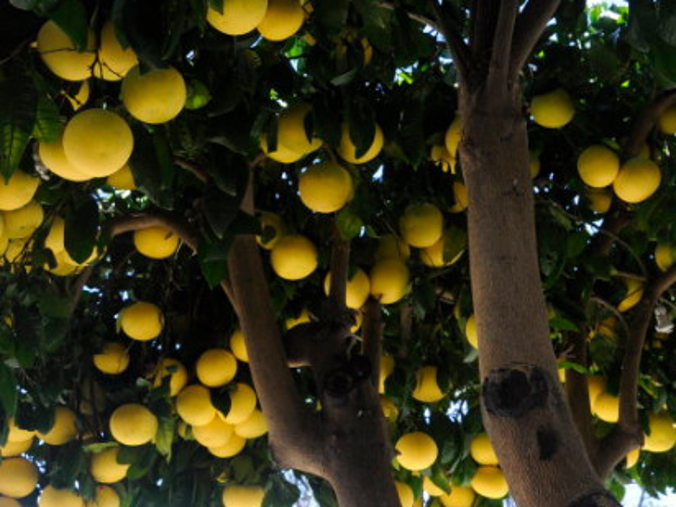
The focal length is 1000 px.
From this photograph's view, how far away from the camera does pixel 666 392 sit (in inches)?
88.5

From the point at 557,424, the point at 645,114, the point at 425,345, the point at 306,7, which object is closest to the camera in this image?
the point at 557,424

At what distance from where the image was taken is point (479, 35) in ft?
5.30

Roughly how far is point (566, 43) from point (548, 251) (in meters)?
0.51

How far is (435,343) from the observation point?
2.39m

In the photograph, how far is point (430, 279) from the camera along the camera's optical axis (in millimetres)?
2163

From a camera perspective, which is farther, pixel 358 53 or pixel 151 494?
pixel 151 494

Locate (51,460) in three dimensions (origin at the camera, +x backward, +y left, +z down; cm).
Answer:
(-235, 66, 48)

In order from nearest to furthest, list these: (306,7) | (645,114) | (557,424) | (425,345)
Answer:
(557,424) < (306,7) < (645,114) < (425,345)

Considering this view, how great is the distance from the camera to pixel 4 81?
1.21 m

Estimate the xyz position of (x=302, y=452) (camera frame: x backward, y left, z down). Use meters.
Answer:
(-1.83, 0.06, 0.36)

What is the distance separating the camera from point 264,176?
2147mm

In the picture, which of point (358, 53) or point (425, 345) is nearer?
point (358, 53)

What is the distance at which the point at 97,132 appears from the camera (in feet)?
4.22

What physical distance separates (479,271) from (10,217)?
72cm

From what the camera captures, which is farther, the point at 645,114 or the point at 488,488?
the point at 488,488

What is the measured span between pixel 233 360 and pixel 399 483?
0.58 m

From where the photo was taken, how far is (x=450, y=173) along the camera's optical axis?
208 centimetres

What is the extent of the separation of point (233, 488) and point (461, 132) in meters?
1.13

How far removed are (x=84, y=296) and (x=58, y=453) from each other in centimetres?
36

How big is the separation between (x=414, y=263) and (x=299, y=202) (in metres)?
0.28

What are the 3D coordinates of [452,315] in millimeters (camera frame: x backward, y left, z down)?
(-2369, -271, 148)

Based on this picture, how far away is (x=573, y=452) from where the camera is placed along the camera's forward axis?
1.37m
